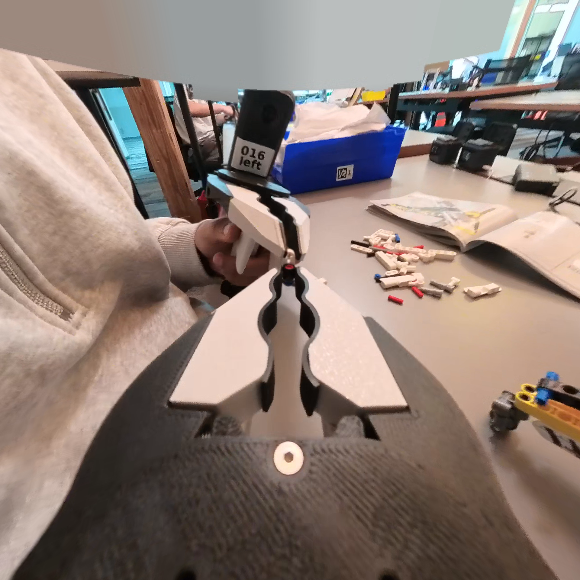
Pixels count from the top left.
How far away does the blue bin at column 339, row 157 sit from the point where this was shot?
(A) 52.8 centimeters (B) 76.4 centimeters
(A)
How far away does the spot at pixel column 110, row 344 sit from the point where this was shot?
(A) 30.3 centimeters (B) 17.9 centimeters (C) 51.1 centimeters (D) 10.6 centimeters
(B)
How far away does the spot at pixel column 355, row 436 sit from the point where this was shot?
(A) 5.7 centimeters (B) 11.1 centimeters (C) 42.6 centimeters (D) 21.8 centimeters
(A)
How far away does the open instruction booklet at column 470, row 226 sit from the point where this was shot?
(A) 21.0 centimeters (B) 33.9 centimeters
(B)
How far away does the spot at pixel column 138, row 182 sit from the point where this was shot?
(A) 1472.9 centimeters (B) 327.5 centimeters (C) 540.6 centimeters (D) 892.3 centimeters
(B)
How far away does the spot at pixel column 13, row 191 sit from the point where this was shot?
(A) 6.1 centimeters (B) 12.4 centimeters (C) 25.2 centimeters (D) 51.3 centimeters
(B)
